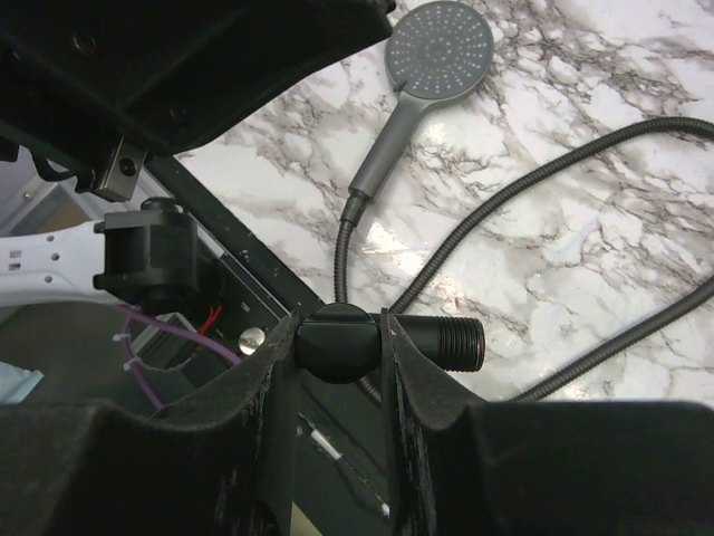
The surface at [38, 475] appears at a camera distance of 1.2 in.
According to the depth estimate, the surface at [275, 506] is 3.5 in from the camera.
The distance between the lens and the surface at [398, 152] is 18.5 in.
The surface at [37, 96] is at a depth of 4.6 in.
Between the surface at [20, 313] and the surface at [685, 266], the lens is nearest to the surface at [685, 266].
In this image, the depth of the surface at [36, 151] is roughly 5.1 in.
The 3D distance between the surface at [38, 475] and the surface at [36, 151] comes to 5.2 in.
